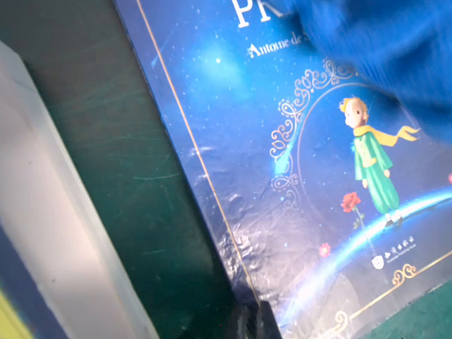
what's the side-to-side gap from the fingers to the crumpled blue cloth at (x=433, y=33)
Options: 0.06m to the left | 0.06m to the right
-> 0.06m to the right
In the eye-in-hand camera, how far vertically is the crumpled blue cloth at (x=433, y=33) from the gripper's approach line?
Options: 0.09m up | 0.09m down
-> 0.09m up
